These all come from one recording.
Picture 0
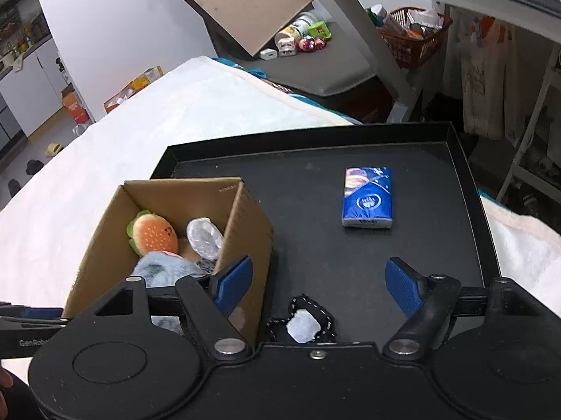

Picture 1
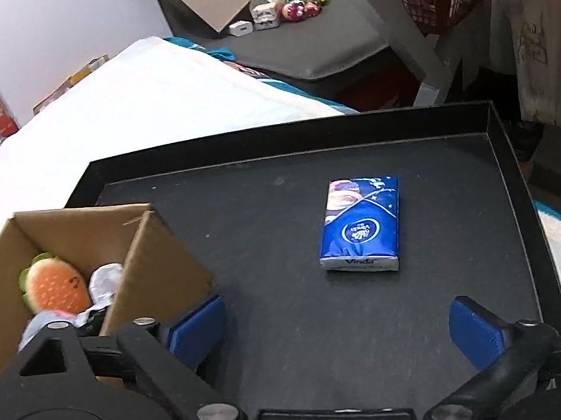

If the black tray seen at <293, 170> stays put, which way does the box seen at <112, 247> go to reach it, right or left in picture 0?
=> right
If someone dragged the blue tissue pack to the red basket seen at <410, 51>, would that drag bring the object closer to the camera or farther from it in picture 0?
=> farther
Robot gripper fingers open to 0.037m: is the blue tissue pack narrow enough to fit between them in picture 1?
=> nope
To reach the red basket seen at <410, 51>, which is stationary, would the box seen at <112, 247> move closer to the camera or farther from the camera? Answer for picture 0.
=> farther
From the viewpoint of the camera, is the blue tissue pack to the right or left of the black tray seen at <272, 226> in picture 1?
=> right
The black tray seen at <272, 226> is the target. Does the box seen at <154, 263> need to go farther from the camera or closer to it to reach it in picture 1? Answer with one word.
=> farther
